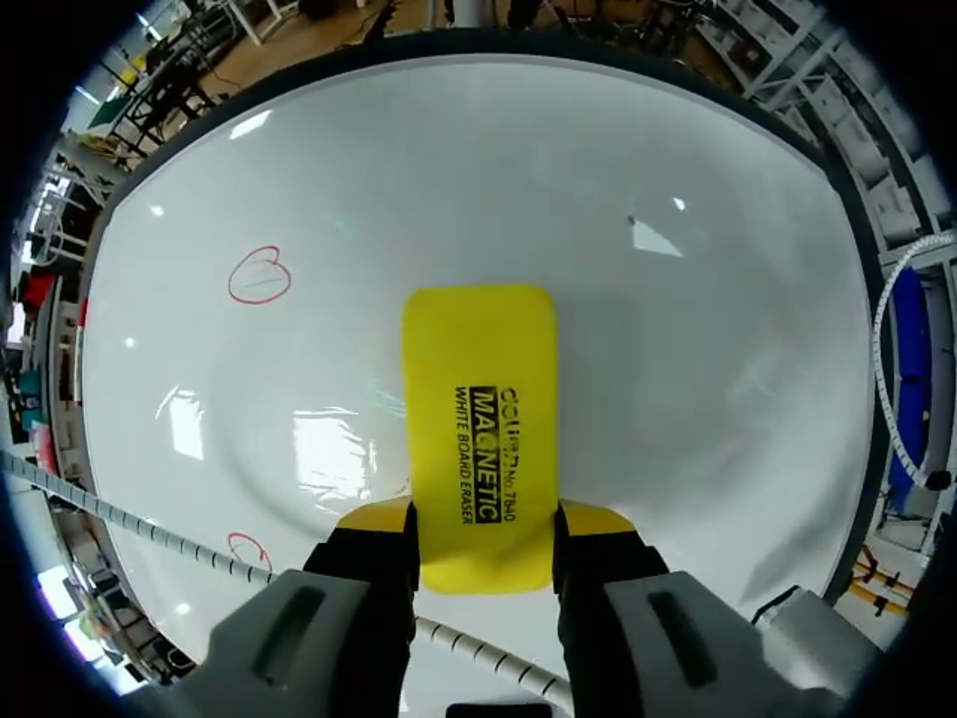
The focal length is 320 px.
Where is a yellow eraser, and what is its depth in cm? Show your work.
Location: (480, 344)
Endpoints: (408, 439), (555, 439)
Span in the image = 555 - 408 = 147 px
Actual span ≈ 4.2 cm
Distance = focal length * actual span / span in the image = 320 * 4.2 / 147 = 9.1 cm
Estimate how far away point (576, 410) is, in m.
0.122
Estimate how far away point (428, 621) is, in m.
0.118
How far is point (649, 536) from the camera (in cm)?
12.0
